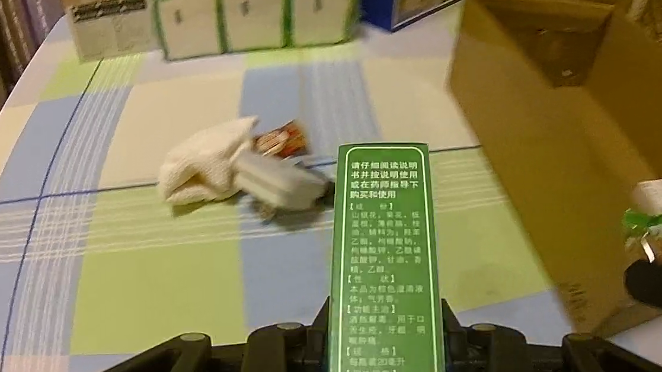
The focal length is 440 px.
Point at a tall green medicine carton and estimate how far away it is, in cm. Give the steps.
Location: (386, 275)
Edges: (331, 285), (438, 285)
Size in the image = 438 - 331 = 107 px
Physical size ≈ 2.9 cm
Depth = focal length × physical size / size in the image = 440 × 2.9 / 107 = 11.9 cm
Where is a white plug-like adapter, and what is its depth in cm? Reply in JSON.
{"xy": [282, 185], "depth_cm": 32.6}
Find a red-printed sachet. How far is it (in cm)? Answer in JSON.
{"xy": [285, 138], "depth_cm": 40.8}
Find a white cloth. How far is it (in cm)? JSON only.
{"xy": [205, 162], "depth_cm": 34.5}
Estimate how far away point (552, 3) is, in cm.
44.5
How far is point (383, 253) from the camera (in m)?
0.121
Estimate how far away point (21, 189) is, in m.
0.347
